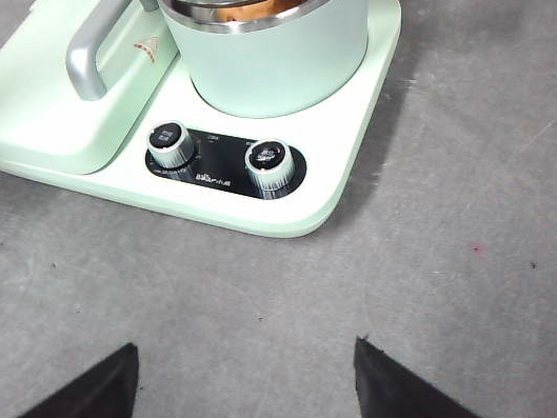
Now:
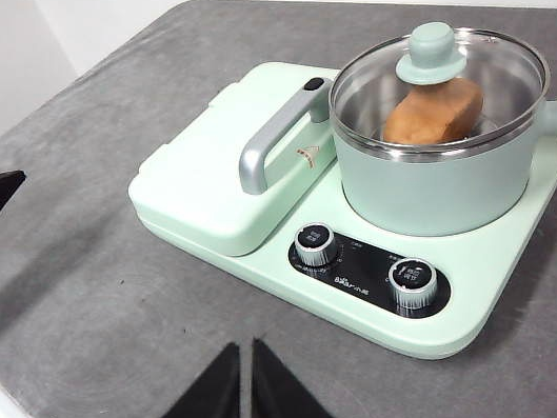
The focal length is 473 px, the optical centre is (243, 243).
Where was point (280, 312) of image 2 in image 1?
[153, 224]
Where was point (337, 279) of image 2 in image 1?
[198, 176]
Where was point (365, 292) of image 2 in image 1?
[228, 183]
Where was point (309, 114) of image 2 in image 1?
[138, 1]
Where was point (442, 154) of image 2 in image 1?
[277, 16]
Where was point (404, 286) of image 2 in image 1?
[263, 169]
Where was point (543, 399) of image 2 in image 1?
[403, 250]
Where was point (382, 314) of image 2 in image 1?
[248, 202]
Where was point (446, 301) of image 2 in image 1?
[304, 175]
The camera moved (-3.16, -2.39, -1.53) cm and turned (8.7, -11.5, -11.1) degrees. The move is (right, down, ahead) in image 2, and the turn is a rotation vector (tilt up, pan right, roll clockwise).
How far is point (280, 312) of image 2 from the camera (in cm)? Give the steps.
Match in image 1: (153, 224)
Lens distortion: small
Without the rotation = (153, 224) rotated by (-8.7, 11.5, 11.1) degrees = (247, 288)
Disparity in x = 247 - 280 = -33 px
Pixels from centre = 247 - 243 = 4 px
Depth = (focal length × move right - pixels from centre × move ahead) / disparity = (473 × (-3.16) - 4 × (-1.53)) / (-33) = (-1494.68 - (-6.12)) / (-33) = -1488.56 / (-33) = 45.1 cm
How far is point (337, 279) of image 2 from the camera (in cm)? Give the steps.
Match in image 1: (198, 176)
Lens distortion: small
Without the rotation = (198, 176) rotated by (-8.7, 11.5, 11.1) degrees = (300, 250)
Disparity in x = 300 - 337 = -37 px
Pixels from centre = 300 - 243 = 57 px
Depth = (focal length × move right - pixels from centre × move ahead) / disparity = (473 × (-3.16) - 57 × (-1.53)) / (-37) = (-1494.68 - (-87.21)) / (-37) = -1407.47 / (-37) = 38.0 cm
